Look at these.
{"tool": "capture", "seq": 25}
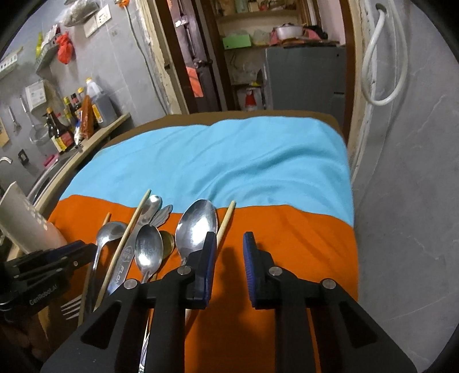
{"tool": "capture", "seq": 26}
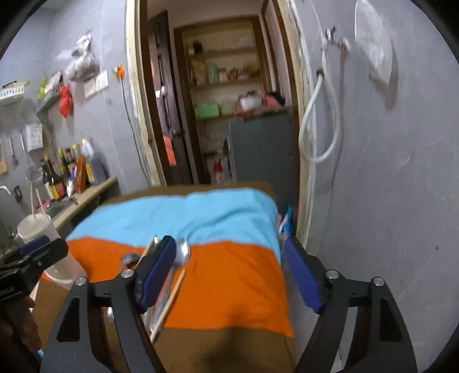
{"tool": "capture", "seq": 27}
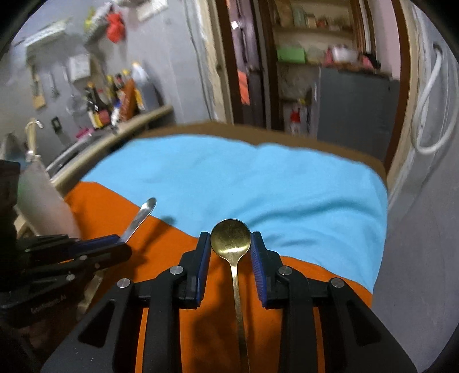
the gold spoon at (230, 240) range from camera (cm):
11.9
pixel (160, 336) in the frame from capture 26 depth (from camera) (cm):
14.3
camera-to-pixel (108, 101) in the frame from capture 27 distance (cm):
67.1
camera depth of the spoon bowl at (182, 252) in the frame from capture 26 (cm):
27.0
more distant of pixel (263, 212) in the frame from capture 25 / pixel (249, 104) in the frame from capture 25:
pixel (249, 104) in the frame from capture 25
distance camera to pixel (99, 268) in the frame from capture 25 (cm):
14.1
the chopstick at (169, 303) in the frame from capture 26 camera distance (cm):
18.7
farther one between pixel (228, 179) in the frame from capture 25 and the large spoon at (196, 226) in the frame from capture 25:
pixel (228, 179) in the frame from capture 25
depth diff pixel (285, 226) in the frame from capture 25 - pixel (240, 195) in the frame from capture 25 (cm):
-3.0
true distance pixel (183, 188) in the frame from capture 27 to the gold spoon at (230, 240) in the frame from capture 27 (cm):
12.1
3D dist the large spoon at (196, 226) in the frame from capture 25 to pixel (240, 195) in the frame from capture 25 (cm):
5.3
